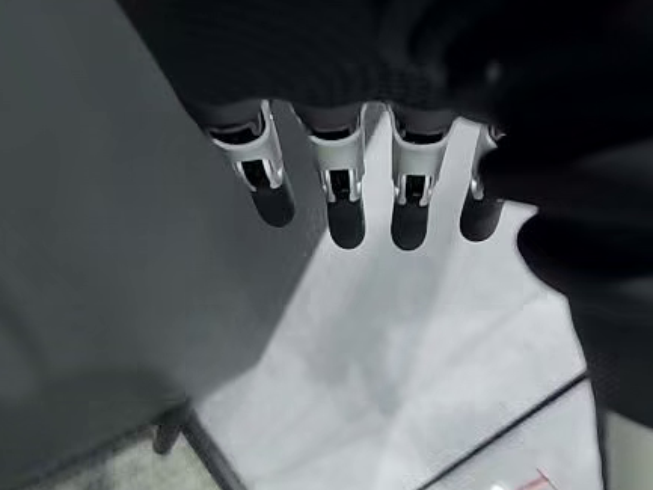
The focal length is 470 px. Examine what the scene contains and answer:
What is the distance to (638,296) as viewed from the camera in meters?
0.051

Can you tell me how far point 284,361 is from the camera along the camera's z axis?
0.542 metres

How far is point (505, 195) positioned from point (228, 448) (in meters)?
0.677

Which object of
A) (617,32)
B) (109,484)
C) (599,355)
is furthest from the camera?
(109,484)

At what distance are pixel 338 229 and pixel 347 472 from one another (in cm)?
40.0

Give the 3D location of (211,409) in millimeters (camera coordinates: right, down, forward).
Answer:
(-161, 232, 668)

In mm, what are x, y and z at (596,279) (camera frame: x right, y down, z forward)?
(34, 4, 57)

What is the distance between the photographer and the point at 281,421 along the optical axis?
0.561 meters

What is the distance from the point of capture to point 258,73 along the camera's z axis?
77mm

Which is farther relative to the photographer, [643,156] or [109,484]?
[109,484]

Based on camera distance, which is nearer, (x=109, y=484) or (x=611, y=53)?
(x=611, y=53)

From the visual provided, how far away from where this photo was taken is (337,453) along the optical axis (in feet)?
1.654

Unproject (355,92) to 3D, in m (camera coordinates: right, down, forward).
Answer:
(0.005, -0.023, 0.076)

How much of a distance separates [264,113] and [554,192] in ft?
0.250

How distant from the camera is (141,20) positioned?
74mm

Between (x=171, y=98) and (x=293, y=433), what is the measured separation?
446mm

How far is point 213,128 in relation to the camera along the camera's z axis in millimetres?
114

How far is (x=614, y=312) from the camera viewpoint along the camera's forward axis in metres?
0.057

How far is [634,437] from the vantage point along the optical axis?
2.66 inches

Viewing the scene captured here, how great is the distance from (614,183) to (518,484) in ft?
1.248

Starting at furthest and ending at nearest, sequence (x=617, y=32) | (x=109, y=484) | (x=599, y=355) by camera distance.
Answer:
(x=109, y=484), (x=599, y=355), (x=617, y=32)
